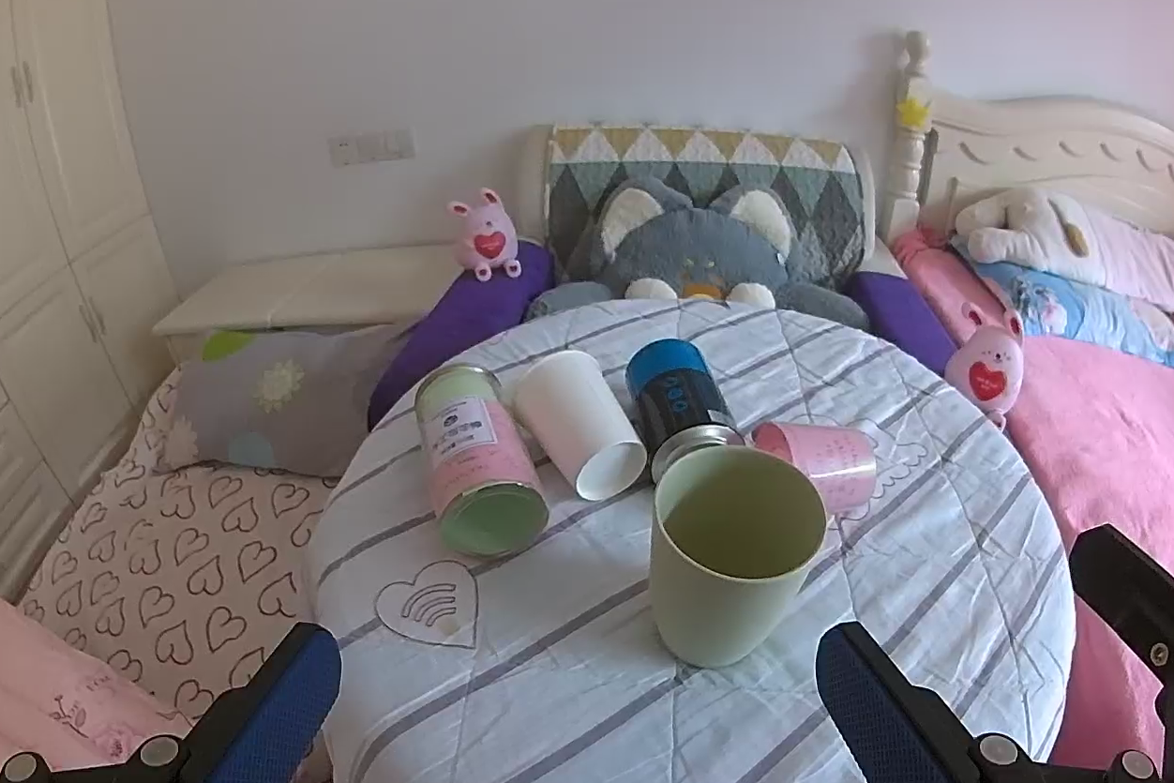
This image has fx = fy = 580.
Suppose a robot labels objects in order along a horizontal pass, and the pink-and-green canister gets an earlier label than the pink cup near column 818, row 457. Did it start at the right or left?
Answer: left
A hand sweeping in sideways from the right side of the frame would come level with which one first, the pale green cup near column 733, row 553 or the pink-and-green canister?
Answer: the pale green cup
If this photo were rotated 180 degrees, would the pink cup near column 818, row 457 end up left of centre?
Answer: yes
